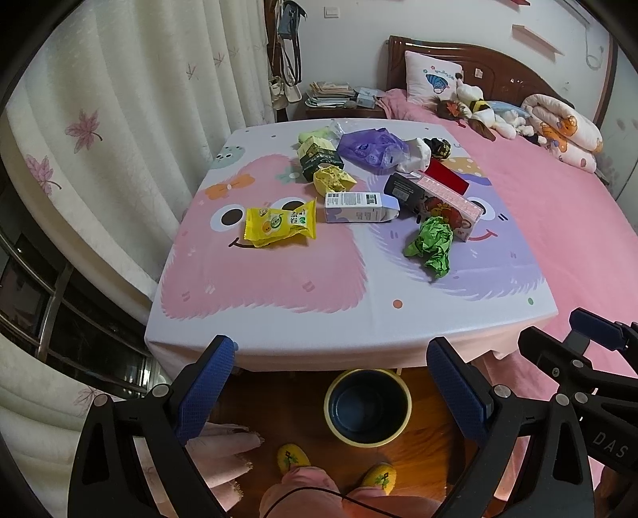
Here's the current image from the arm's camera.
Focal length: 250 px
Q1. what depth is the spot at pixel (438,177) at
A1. Roughly 0.421 meters.

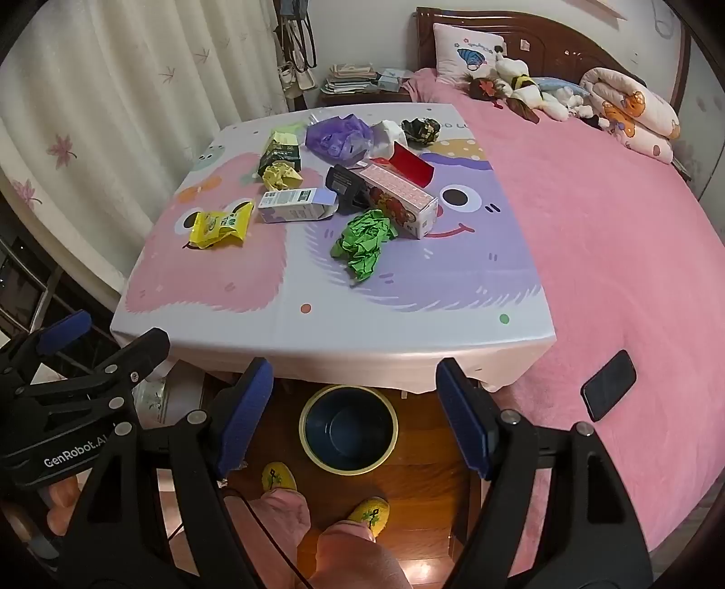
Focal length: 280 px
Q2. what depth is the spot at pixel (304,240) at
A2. Roughly 0.404 meters.

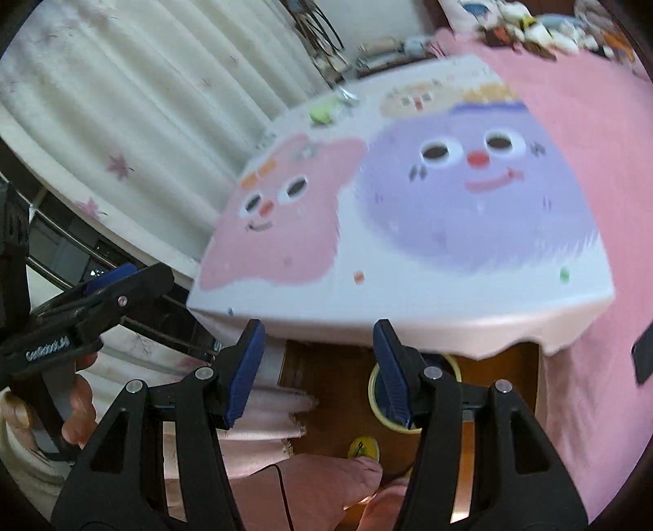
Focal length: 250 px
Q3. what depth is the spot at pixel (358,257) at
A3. Roughly 0.340 meters.

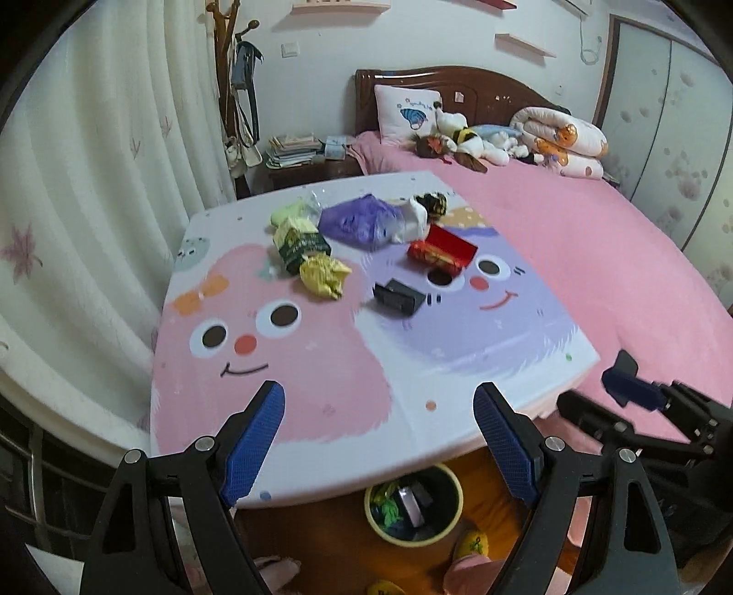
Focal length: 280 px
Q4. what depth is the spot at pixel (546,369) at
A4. Roughly 0.342 meters.

